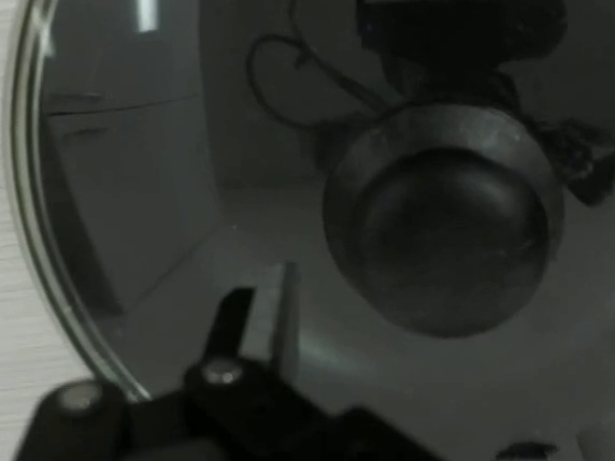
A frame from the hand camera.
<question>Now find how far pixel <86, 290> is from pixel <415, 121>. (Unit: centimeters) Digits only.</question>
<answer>13.8</answer>
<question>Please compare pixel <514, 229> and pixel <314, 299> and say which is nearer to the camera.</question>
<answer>pixel <514, 229></answer>
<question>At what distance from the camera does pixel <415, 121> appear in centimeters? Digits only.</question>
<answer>18.2</answer>
